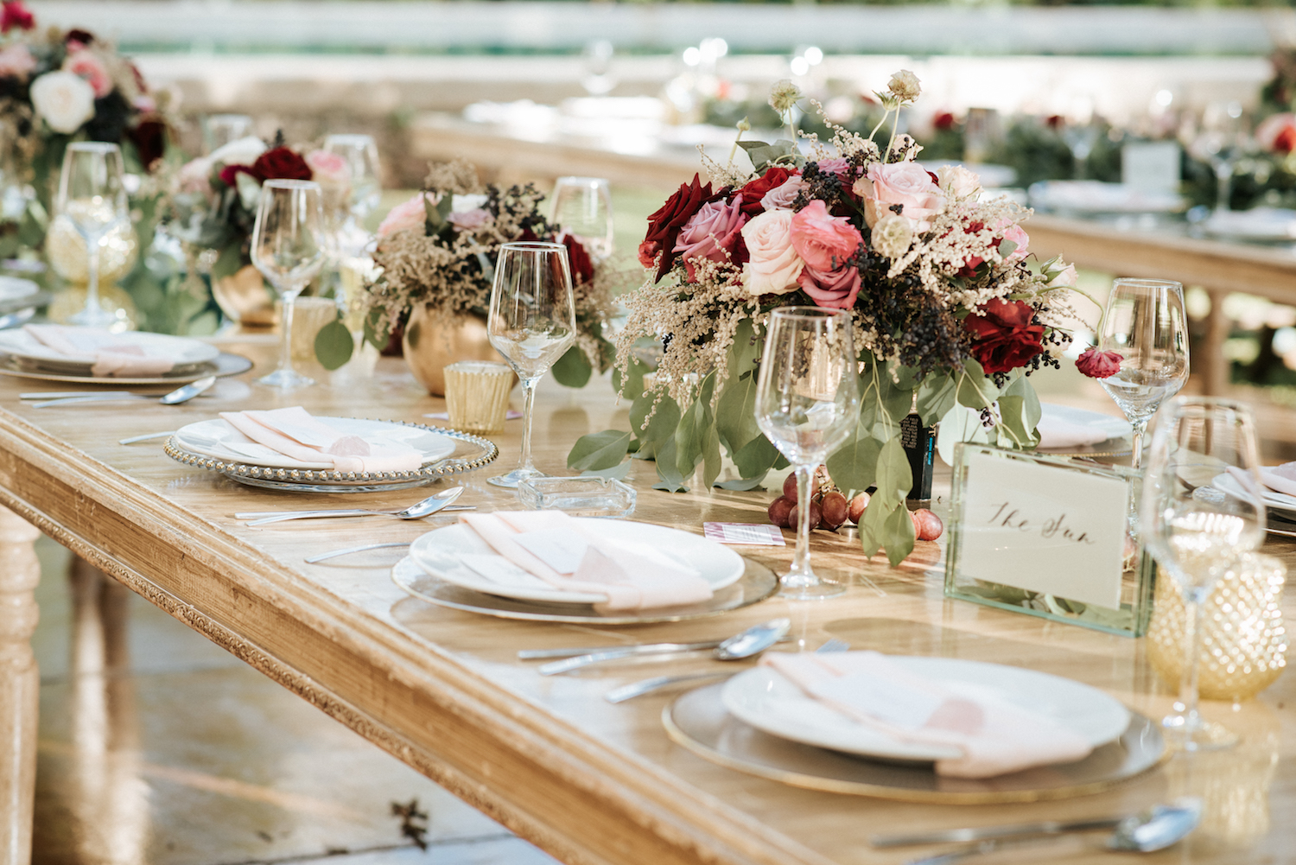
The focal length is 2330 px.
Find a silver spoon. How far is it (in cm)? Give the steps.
Position in the image: (720, 652)
Opposite edges: (536, 668), (787, 632)
Size in the image = √((787 - 536)² + (668 - 632)²) = 254 px
Real size ≈ 18.8 cm
Distance = focal length × real size / size in the image = 2330 × 18.8 / 254 = 172.5 cm
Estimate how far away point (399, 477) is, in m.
2.18
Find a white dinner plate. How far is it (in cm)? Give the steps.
Position in the image: (854, 737)
Opposite edges: (730, 709), (1122, 706)
Size in the image = √((1122 - 730)² + (709 - 706)²) = 392 px
Real size ≈ 26.4 cm
Distance = focal length × real size / size in the image = 2330 × 26.4 / 392 = 156.9 cm
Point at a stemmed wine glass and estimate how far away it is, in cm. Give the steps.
Position in the image: (1202, 527)
Opposite edges: (1191, 750), (1207, 397)
Size in the image = √((1207 - 1191)² + (750 - 397)²) = 353 px
Real size ≈ 24.4 cm
Distance = focal length × real size / size in the image = 2330 × 24.4 / 353 = 161.1 cm
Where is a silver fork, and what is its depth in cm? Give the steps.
Position in the image: (668, 681)
Opposite edges: (603, 696), (849, 645)
Size in the image = √((849 - 603)² + (696 - 645)²) = 251 px
Real size ≈ 17.6 cm
Distance = focal length × real size / size in the image = 2330 × 17.6 / 251 = 163.4 cm
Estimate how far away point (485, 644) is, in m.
1.73
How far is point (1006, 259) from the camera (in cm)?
202.7
